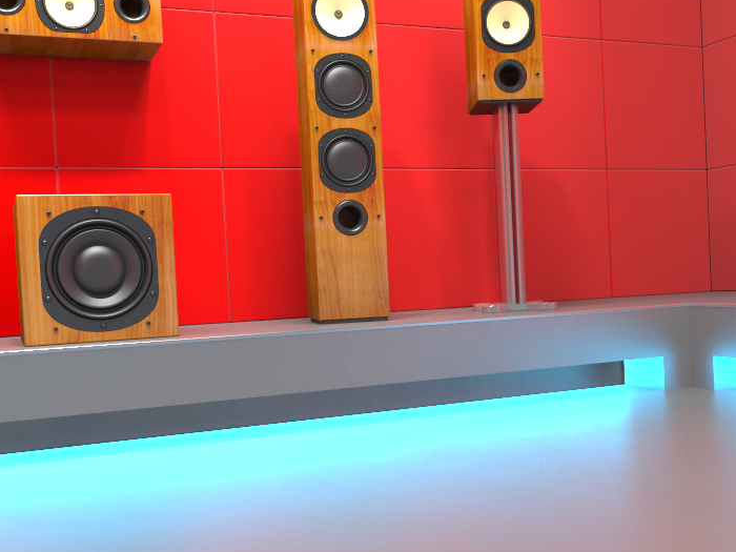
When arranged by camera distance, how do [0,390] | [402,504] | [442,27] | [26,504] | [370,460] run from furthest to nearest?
[442,27] > [0,390] > [370,460] > [26,504] > [402,504]

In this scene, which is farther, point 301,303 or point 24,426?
point 301,303

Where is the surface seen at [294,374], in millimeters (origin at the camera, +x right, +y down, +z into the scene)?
(-179, 244, 2304)

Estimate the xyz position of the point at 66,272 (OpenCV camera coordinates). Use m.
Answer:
(-0.72, -0.01, 2.29)

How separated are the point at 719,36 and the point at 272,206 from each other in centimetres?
195

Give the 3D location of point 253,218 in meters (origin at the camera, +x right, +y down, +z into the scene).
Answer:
(-0.37, -0.19, 3.08)

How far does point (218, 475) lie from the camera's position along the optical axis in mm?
1847

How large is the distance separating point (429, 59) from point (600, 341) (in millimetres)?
1261

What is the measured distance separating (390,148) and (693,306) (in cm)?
117

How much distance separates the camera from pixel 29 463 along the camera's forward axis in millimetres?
2105

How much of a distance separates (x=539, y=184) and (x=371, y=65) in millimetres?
1070

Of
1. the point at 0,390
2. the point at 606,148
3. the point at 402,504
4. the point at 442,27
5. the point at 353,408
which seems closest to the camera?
the point at 402,504

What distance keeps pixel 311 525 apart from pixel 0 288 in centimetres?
173

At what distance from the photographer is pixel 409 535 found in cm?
134

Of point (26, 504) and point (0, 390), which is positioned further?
point (0, 390)

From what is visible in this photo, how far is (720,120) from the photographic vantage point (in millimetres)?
3696

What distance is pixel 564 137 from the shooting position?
3529mm

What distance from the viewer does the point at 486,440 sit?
6.78 ft

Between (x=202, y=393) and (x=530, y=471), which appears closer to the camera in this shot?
(x=530, y=471)

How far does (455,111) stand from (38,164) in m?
1.42

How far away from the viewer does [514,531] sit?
1.33 m

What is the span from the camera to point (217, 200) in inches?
120

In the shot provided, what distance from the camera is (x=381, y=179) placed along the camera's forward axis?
2.66m
